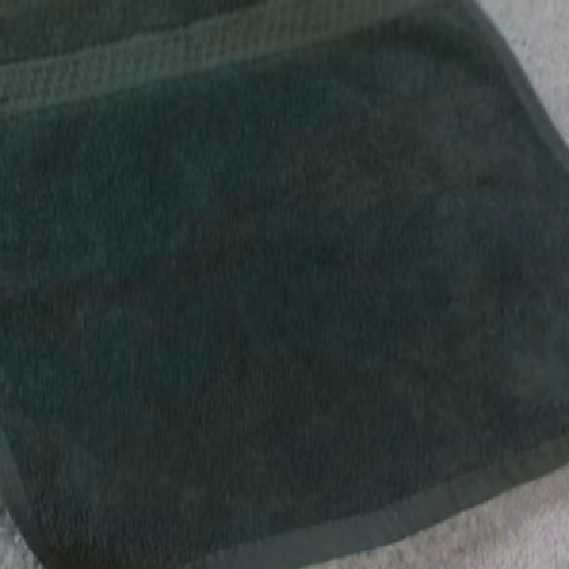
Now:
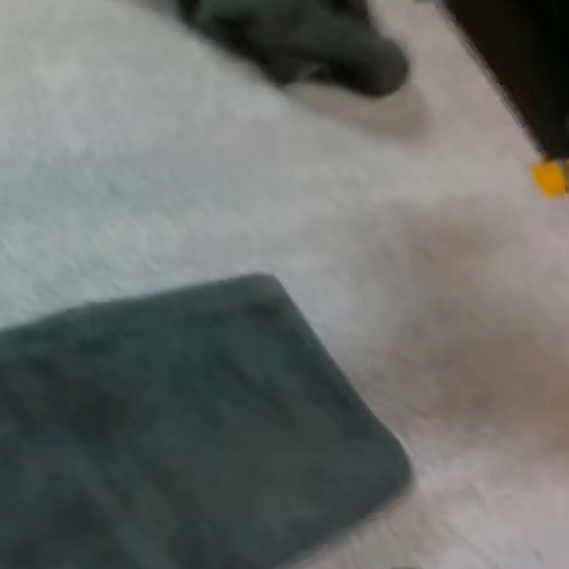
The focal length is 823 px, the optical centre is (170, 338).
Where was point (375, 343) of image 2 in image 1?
[555, 37]
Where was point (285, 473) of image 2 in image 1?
[438, 186]
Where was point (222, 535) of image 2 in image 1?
[368, 250]
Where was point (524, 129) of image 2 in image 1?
out of view
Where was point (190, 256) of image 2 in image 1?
out of view
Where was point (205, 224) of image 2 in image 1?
out of view
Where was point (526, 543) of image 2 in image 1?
out of view
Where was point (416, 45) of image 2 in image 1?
out of view
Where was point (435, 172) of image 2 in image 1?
out of view
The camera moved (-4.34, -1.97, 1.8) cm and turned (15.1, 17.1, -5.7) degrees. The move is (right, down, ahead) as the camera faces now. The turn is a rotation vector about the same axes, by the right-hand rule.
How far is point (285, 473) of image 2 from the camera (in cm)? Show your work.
Match in image 1: (438, 186)
Lens distortion: small
Corrected for the turn = (438, 186) rotated by (-15.1, -17.1, 5.7) degrees = (183, 422)
Parallax in x = 183 - 285 = -102 px
Pixels from centre = 183 - 170 = 13 px
Depth = (focal length * move right - pixels from centre * move ahead) / parallax = (823 * (-4.34) - 13 * 1.8) / (-102) = (-3571.82 - 23.4) / (-102) = -3595.22 / (-102) = 35.2 cm
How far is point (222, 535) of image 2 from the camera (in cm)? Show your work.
Match in image 1: (368, 250)
Lens distortion: small
Corrected for the turn = (368, 250) rotated by (-15.1, -17.1, 5.7) degrees = (115, 477)
Parallax in x = 115 - 222 = -107 px
Pixels from centre = 115 - 170 = -55 px
Depth = (focal length * move right - pixels from centre * move ahead) / parallax = (823 * (-4.34) - (-55) * 1.8) / (-107) = (-3571.82 - (-99)) / (-107) = -3472.82 / (-107) = 32.5 cm
